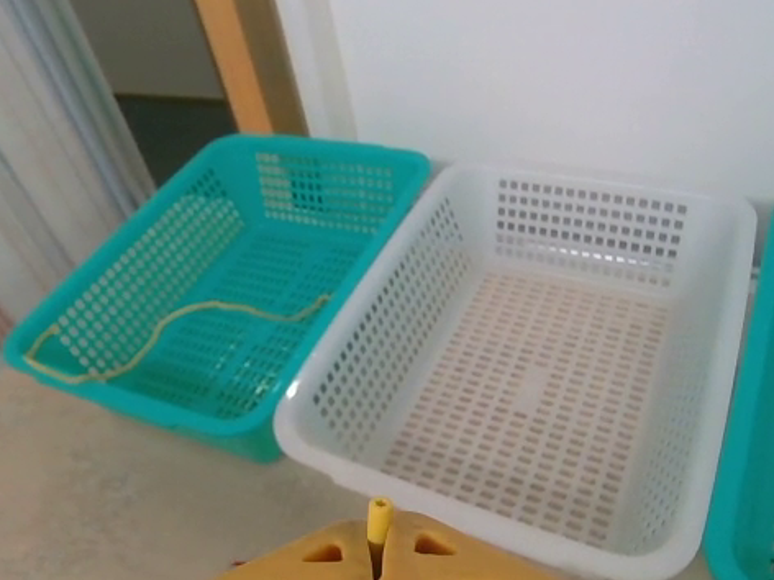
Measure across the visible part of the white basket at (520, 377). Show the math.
True size ≈ 26.6 cm
Opposite edges: (331, 324), (728, 400)
Size in the image = √((728 − 331)² + (400 − 324)²) = 404 px
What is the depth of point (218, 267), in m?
0.712
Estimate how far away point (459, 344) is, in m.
0.580
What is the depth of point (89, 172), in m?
0.808
